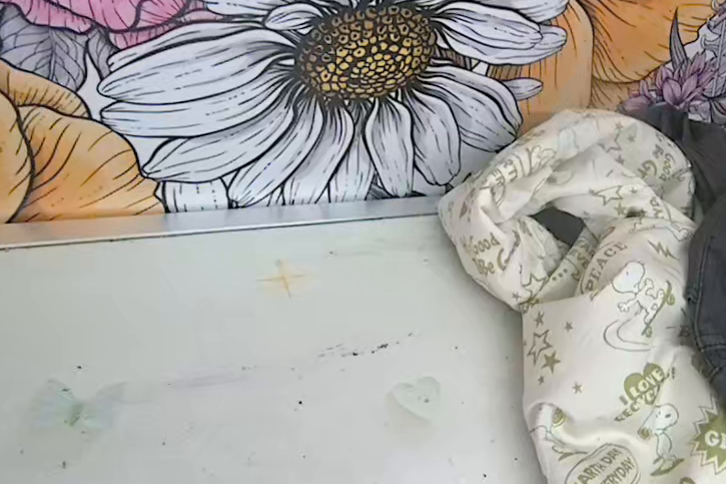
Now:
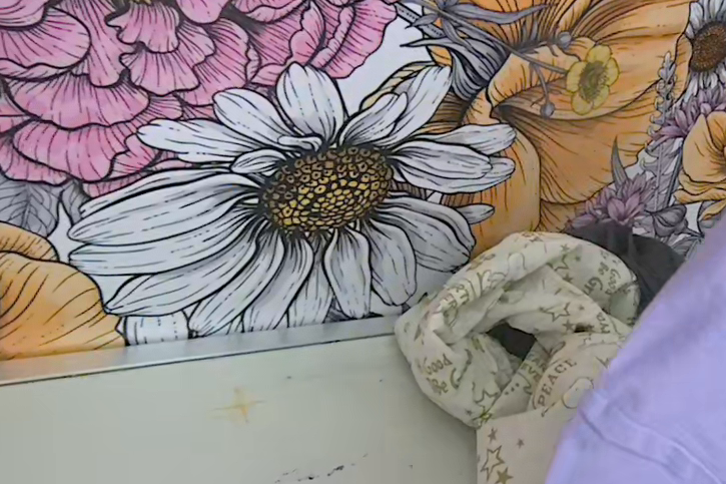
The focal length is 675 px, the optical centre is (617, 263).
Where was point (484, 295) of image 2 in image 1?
[532, 173]
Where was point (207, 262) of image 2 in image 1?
[244, 127]
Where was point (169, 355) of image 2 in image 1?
[210, 224]
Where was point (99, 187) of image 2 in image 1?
[126, 38]
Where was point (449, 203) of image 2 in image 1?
[495, 76]
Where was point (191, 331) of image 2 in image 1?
[231, 201]
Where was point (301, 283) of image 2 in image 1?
[342, 155]
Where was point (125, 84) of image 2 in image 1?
out of view
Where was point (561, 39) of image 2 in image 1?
out of view
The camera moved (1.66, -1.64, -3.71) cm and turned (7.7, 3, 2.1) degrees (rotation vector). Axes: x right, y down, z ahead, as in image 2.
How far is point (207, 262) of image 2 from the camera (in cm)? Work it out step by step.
Same point in image 1: (244, 127)
Lens distortion: small, but non-square pixels can throw off triangulation
Depth ≈ 54.2 cm
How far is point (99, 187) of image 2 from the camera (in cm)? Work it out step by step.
Same point in image 1: (126, 38)
Lens distortion: small, but non-square pixels can throw off triangulation
Depth ≈ 46.6 cm
